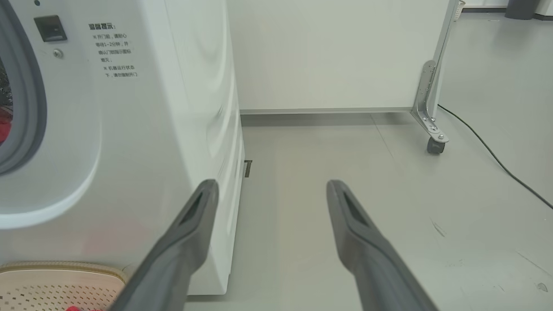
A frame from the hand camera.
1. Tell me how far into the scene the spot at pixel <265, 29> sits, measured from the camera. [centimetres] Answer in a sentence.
Looking through the camera, the spot at pixel <265, 29> is about 81.8 cm away.
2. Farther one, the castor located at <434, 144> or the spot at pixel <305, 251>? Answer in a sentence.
When the castor located at <434, 144> and the spot at pixel <305, 251> are compared by camera distance, the farther is the castor located at <434, 144>.
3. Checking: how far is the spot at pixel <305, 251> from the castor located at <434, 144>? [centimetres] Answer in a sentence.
Measured point to point, the spot at pixel <305, 251> and the castor located at <434, 144> are 53.9 cm apart.
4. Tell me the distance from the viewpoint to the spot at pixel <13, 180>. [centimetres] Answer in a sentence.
The spot at pixel <13, 180> is at a depth of 32.3 cm.
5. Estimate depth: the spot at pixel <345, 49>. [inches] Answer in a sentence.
The spot at pixel <345, 49> sits 33.4 in from the camera.
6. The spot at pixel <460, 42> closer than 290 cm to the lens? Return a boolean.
True
